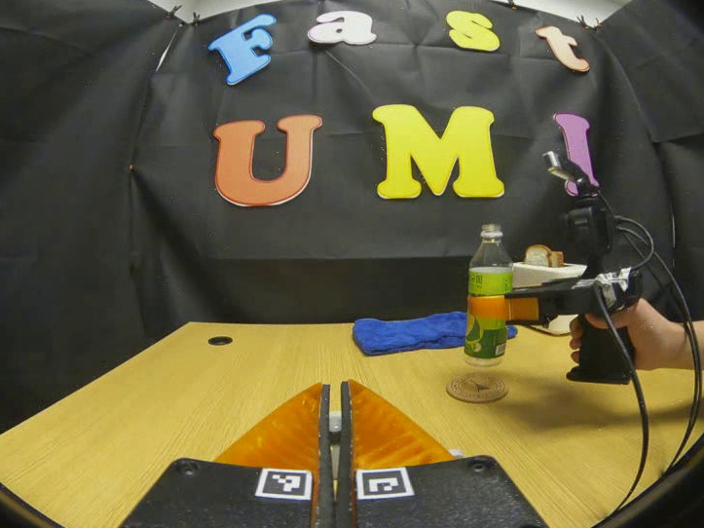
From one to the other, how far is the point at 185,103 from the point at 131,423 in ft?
3.203

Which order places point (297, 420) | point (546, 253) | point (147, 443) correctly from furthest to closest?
point (546, 253), point (147, 443), point (297, 420)

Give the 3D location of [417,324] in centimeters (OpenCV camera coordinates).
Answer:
(14.4, 15.1, 65.8)

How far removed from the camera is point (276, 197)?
765 mm

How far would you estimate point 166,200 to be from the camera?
2.508 ft

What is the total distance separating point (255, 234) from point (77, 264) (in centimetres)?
51.7

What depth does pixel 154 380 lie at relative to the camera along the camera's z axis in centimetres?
38.3

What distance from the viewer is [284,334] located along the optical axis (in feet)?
2.225

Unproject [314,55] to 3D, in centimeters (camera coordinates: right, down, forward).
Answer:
(-10.2, -73.9, 76.0)

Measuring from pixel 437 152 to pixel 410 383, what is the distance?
63.0 cm

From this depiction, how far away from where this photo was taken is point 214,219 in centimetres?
77.1

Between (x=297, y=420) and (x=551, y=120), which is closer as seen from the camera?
(x=297, y=420)

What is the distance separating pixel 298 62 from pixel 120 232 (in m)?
0.798

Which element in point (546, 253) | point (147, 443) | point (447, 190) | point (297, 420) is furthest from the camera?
point (447, 190)

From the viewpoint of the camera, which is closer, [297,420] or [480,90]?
[297,420]

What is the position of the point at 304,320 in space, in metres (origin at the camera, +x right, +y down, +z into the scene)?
(-0.120, 0.162, 0.770)

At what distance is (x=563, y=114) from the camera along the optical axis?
0.689 meters

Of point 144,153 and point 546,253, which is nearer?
point 546,253

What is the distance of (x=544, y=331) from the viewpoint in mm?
584

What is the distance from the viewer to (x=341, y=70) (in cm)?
75.3

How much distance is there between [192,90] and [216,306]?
30.87 inches

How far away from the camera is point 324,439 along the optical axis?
0.313ft

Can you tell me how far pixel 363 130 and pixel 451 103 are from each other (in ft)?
0.896
